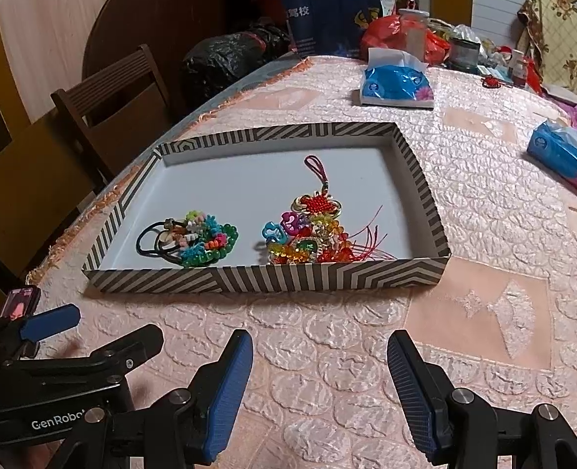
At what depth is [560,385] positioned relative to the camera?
0.140 m

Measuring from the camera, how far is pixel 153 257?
29.1 cm

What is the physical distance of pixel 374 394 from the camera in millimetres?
174

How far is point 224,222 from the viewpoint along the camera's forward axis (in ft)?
1.023

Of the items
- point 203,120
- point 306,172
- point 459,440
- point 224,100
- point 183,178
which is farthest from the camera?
point 224,100

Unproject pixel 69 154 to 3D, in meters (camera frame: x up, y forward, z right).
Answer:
(0.222, 0.630, -0.578)

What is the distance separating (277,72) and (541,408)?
0.851 metres

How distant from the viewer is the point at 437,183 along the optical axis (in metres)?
0.321

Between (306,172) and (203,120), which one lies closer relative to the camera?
(306,172)

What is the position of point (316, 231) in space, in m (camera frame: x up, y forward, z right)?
(0.002, 0.261, 0.024)

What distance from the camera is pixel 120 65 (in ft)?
2.307

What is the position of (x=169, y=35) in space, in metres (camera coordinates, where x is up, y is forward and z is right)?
(0.785, 0.943, -0.478)

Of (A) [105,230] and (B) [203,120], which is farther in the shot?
(B) [203,120]

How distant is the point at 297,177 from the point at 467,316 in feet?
0.771

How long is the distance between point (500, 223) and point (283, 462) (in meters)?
0.298

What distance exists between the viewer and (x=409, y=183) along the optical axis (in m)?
0.300

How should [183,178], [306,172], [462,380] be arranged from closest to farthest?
1. [462,380]
2. [306,172]
3. [183,178]

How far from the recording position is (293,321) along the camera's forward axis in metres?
0.223

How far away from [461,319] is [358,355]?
8.7 centimetres

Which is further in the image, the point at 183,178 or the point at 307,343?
the point at 183,178

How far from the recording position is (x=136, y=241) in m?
0.315

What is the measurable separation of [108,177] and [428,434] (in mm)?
867

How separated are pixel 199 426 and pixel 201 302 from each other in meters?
0.187
